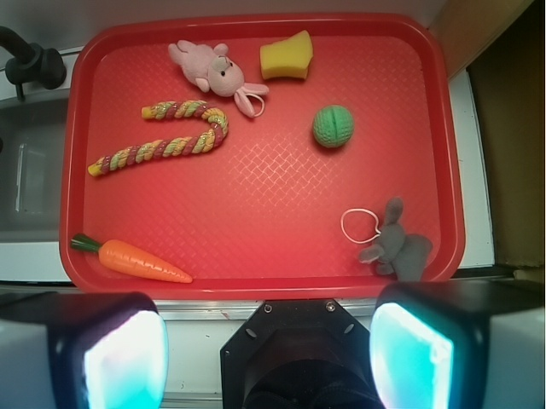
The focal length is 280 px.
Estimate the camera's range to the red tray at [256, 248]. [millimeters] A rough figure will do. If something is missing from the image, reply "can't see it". 294
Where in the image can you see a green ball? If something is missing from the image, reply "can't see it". [333, 126]
